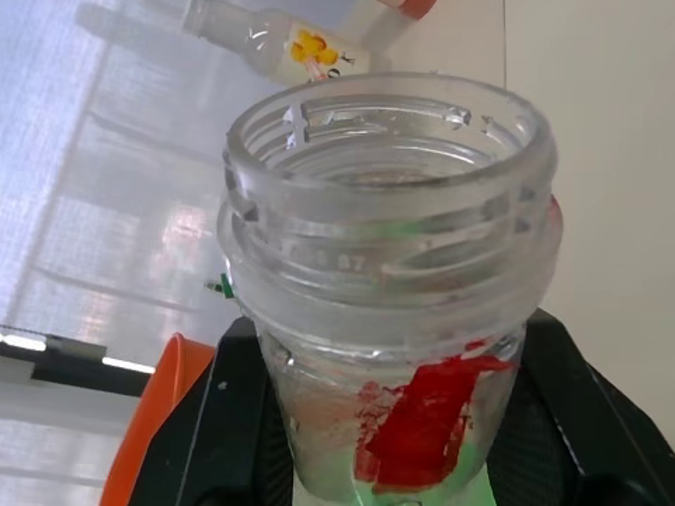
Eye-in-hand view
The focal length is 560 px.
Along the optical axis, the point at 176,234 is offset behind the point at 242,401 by 70.3 cm.
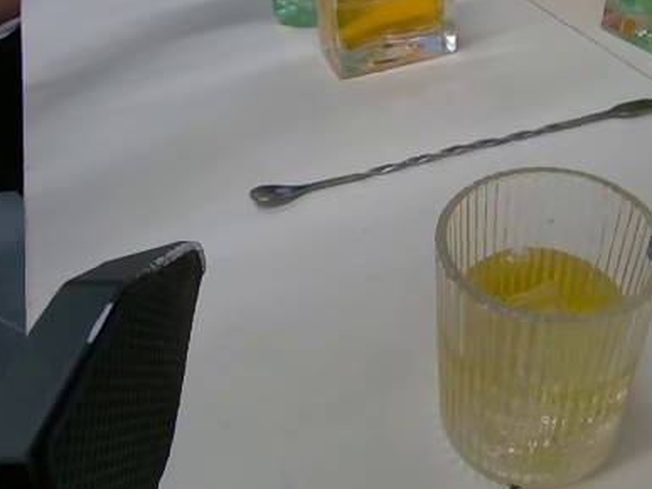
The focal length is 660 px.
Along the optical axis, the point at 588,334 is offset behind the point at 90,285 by 10.8 cm.
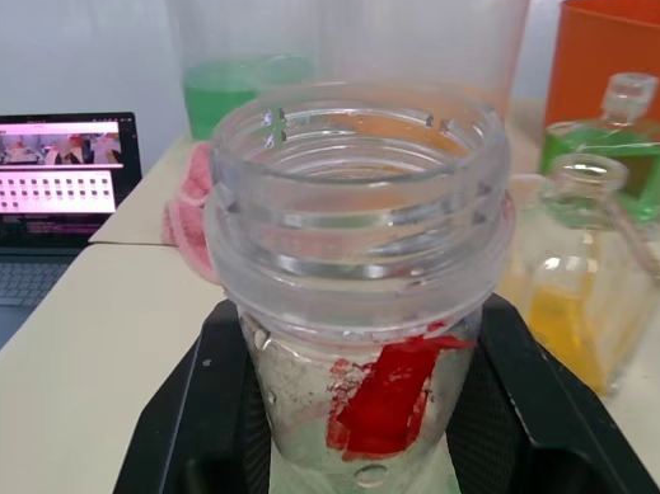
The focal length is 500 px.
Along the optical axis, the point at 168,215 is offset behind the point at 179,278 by 8.2 cm.
